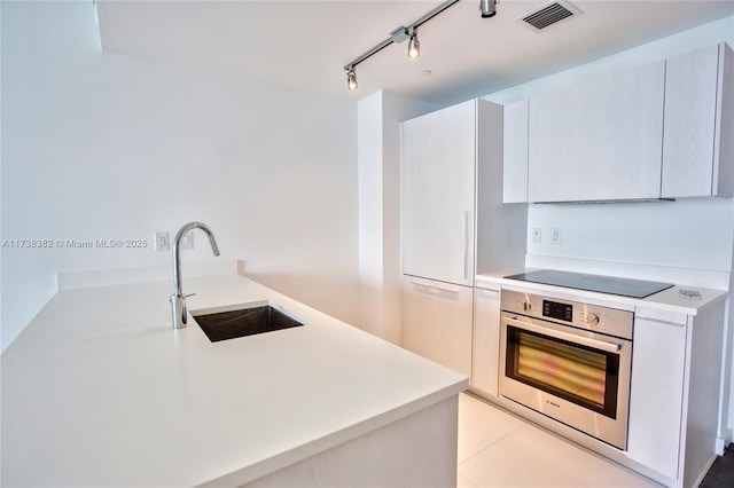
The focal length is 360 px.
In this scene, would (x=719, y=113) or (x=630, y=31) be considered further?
(x=630, y=31)

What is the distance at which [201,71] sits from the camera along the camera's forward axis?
2.37 m

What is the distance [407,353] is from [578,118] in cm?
186

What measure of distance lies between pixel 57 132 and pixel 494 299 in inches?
105

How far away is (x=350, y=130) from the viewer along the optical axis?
120 inches

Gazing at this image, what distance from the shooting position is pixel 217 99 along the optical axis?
243 cm

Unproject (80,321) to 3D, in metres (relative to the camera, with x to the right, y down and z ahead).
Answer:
(-1.07, 0.29, 1.36)

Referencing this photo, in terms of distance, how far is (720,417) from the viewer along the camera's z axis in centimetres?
194

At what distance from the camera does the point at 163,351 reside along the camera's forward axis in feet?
3.50

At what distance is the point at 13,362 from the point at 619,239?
284cm

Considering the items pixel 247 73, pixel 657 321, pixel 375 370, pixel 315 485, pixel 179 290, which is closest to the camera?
pixel 315 485

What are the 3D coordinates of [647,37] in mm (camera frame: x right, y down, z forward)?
(1565, -1156, 2037)

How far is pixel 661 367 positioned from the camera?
162cm

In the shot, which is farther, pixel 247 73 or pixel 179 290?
pixel 247 73

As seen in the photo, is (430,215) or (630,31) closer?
(630,31)

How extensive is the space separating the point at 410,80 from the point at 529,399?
7.31 ft

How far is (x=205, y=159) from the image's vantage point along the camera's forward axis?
7.90ft

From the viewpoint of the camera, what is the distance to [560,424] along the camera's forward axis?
200 cm

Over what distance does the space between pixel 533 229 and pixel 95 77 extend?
2973 millimetres

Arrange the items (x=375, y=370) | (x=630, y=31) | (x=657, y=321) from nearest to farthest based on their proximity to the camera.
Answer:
(x=375, y=370) → (x=657, y=321) → (x=630, y=31)

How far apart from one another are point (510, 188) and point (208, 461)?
240 cm

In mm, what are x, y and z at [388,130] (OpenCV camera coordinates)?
(168, -906, 2896)

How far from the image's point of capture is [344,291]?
3.09 meters
